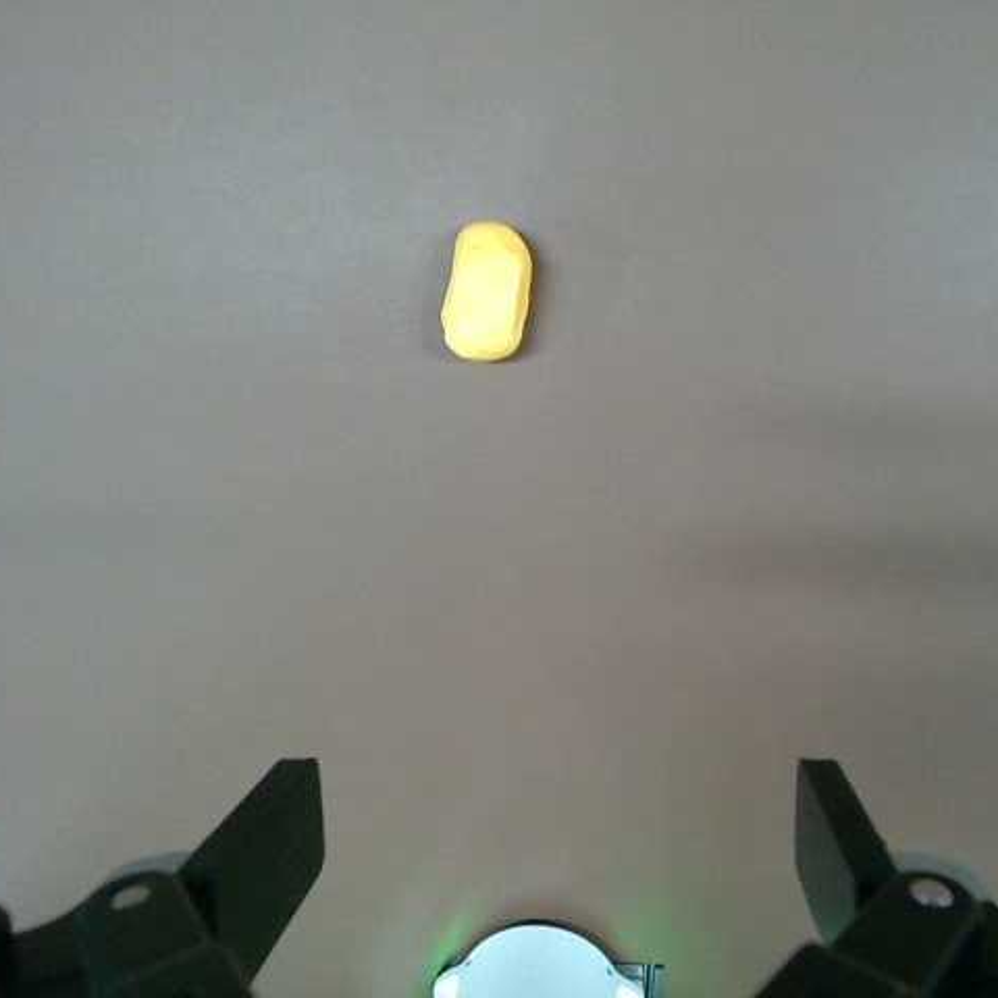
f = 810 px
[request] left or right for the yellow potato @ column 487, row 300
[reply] Left.
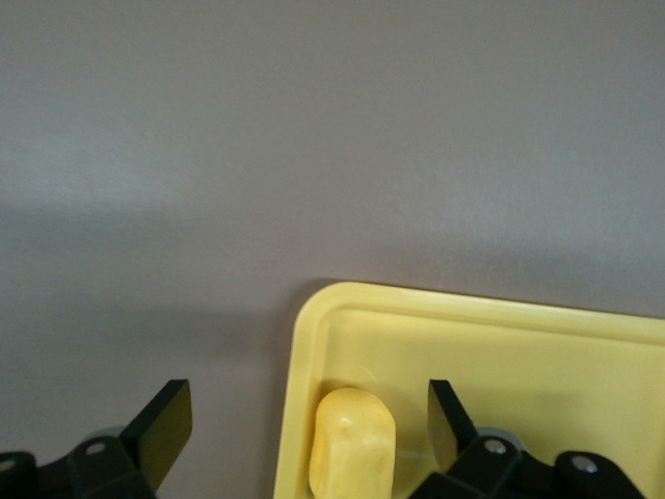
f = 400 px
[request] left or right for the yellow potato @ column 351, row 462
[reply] Right.
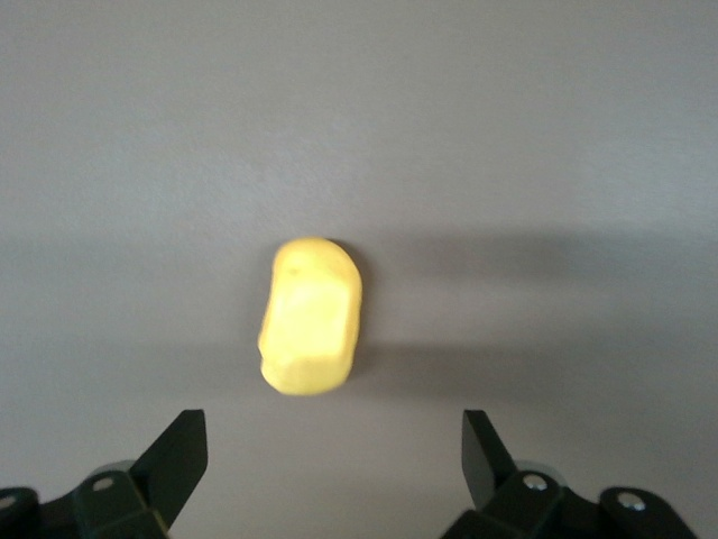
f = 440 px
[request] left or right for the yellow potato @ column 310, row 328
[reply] Left.
